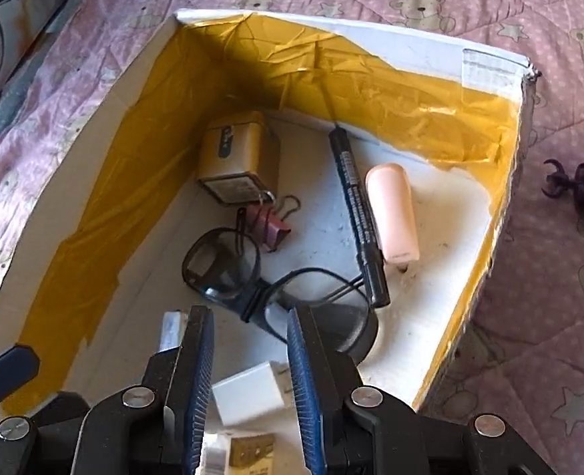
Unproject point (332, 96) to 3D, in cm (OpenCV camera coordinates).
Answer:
(2.8, -9.2, 25.9)

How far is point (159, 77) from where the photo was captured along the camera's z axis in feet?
0.828

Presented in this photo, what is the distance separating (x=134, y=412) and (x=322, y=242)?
21.5 centimetres

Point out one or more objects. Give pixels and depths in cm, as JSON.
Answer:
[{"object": "binder clip", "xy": [272, 224], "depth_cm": 28.1}, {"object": "cardboard box", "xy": [482, 63], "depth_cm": 16.0}]

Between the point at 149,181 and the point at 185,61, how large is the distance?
0.090 m

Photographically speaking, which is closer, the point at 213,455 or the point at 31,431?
the point at 31,431

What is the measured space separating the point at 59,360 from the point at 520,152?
1.028ft

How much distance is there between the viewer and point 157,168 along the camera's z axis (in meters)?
0.285

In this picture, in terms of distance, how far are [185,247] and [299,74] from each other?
157 millimetres

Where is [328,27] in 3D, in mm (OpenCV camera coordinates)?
(21, -108, 193)

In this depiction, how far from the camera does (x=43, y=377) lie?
0.822 ft

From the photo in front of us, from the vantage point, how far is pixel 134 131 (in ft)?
0.837

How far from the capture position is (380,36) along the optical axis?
0.182 metres

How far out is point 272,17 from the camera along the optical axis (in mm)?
205

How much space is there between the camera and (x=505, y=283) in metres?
0.229

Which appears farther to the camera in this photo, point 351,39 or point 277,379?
point 277,379

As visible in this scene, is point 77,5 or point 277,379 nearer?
point 277,379

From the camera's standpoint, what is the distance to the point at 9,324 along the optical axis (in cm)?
21.5
